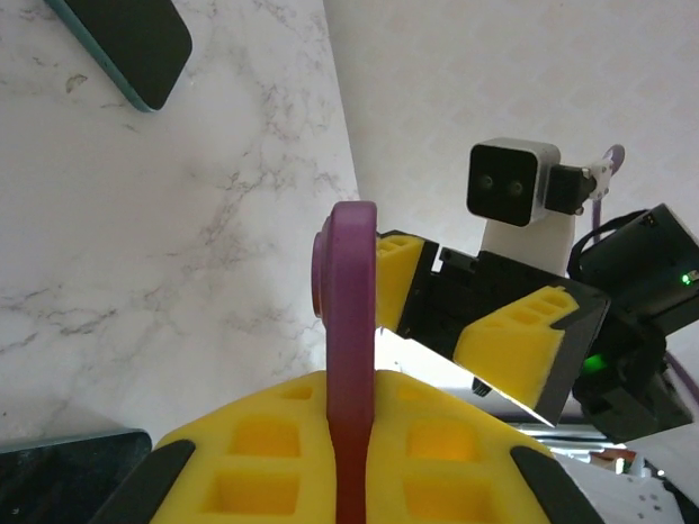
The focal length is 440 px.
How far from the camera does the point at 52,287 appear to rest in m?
0.179

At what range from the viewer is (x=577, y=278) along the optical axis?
0.281m

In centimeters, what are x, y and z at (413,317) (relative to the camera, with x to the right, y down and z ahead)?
(3.9, 3.4, 27.0)

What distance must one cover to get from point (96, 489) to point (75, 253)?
0.331 feet

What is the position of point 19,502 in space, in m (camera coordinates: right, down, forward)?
(-0.116, 0.085, 0.154)

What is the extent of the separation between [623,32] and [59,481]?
0.651 m

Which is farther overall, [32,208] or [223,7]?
[223,7]

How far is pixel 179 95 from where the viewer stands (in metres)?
0.264

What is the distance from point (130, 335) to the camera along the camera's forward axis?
0.711 feet

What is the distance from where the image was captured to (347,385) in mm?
69

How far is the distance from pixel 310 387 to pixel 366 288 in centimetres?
2.5

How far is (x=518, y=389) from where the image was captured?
0.555 ft

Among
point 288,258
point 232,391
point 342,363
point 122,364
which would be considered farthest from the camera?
point 288,258

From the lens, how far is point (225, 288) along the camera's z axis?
298 mm

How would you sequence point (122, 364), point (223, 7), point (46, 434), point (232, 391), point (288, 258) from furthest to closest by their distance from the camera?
point (288, 258) > point (223, 7) > point (232, 391) > point (122, 364) > point (46, 434)

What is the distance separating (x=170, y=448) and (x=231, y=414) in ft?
0.038

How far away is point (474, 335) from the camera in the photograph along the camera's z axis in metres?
0.169

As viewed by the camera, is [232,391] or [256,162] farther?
[256,162]

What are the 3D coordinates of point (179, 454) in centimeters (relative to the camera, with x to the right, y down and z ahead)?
(-2.3, 2.6, 6.0)

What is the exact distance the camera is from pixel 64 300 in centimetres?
18.4

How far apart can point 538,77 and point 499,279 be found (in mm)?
419

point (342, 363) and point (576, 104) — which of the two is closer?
point (342, 363)

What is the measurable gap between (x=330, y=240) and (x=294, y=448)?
3.3 cm
